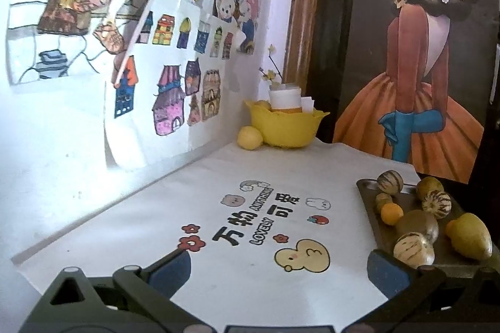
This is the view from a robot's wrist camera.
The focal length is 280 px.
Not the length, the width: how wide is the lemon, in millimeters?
Approximately 60mm.
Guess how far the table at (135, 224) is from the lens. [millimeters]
Roughly 300mm from the viewpoint.
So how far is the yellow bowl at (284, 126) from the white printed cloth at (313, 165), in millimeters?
I get 118mm.
